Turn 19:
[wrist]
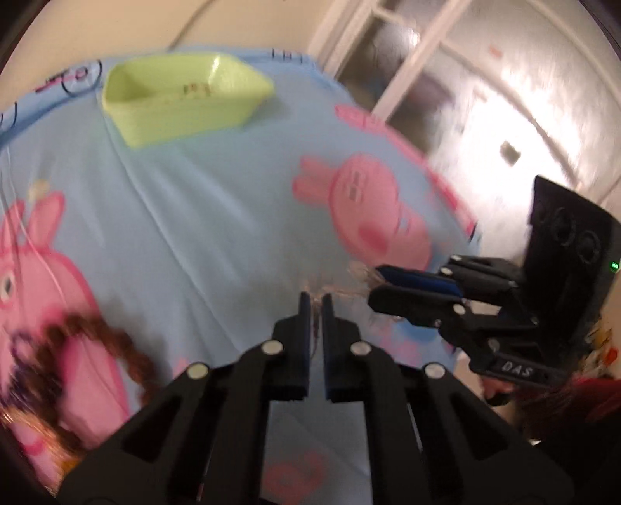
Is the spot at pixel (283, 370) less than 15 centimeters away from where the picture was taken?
yes
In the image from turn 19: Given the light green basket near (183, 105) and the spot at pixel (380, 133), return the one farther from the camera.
the spot at pixel (380, 133)
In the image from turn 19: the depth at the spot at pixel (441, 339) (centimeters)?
about 18.5 centimeters
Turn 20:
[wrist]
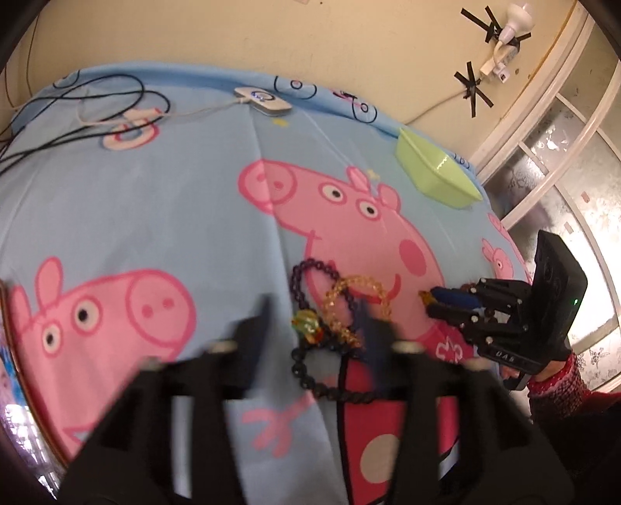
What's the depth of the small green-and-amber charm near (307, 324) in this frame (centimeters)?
about 14.6 centimeters
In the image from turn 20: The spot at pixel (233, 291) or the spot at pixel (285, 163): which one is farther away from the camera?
the spot at pixel (285, 163)
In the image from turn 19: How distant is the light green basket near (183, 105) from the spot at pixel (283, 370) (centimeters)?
about 18.9 centimeters
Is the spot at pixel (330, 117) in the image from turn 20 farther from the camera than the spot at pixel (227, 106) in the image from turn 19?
yes
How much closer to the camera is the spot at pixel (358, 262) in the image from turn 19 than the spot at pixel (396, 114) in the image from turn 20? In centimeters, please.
29.8 centimeters
